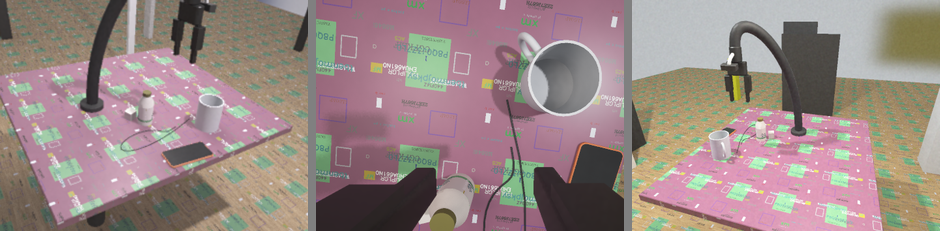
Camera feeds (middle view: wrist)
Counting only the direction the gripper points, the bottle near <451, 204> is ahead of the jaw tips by 6 inches.
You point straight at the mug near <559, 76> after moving 4 inches to the right and 4 inches up.
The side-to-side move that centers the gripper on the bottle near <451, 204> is 2 inches to the left.
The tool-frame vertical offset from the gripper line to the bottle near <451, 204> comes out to 3 inches down.
